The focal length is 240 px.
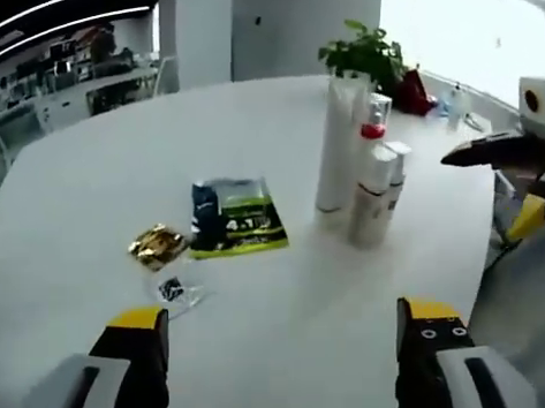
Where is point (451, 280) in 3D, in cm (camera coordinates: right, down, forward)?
(22.6, 10.1, 23.9)

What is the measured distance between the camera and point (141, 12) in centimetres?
318.5

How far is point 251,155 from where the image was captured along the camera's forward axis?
1.565 ft

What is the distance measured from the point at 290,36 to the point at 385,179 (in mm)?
3063

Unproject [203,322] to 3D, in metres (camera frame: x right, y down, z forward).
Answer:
(-0.066, 0.114, 0.210)

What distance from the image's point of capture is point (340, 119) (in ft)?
0.734

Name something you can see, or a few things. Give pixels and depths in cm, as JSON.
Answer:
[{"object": "white table", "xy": [280, 295], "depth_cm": 23.9}]

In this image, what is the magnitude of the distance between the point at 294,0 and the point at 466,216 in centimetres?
310.6

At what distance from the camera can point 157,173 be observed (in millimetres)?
415

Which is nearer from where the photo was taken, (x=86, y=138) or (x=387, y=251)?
(x=387, y=251)

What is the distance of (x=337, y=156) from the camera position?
0.822 feet

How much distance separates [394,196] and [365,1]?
8.633 ft

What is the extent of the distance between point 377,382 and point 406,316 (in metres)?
0.138

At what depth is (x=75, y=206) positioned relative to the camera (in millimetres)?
328

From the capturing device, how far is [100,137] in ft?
1.866

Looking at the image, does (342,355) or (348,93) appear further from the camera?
(348,93)

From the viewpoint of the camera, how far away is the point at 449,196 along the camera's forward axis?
0.386 meters
